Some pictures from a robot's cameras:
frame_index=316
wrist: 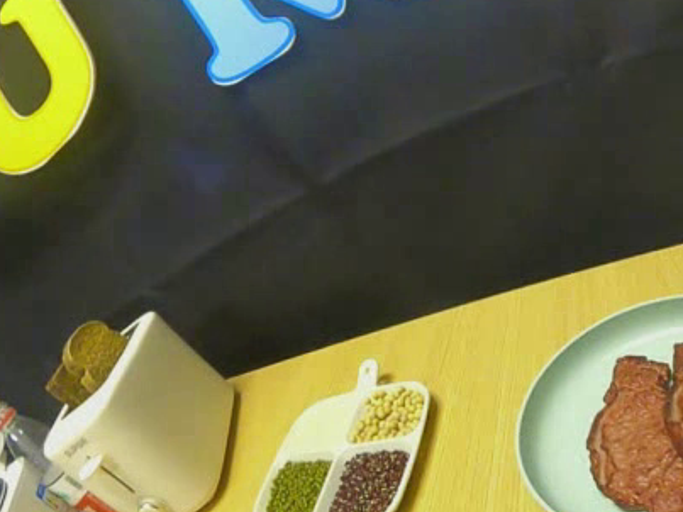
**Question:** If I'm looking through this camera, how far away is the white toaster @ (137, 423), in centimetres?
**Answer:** That's 49.6 centimetres.

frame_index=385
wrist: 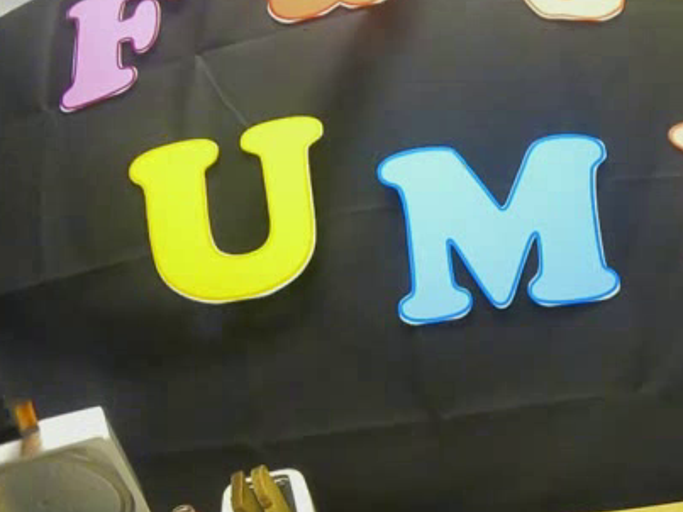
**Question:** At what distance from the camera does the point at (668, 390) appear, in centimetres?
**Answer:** The camera is 73.4 centimetres from the point at (668, 390).

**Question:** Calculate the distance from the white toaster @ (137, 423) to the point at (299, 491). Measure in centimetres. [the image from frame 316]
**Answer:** It's about 18.3 centimetres.

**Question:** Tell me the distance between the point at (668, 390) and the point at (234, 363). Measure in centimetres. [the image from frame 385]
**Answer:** I get 71.1 centimetres.

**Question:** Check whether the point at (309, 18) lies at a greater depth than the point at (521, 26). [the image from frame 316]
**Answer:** Yes

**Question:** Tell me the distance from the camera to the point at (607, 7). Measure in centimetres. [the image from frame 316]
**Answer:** Roughly 43.7 centimetres.

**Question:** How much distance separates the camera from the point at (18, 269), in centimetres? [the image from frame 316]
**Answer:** It's roughly 79.0 centimetres from the lens.

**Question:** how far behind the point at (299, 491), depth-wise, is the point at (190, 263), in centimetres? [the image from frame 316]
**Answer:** 30.5 centimetres, approximately.

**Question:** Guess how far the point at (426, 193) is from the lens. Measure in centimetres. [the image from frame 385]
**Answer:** I'd estimate 80.3 centimetres.

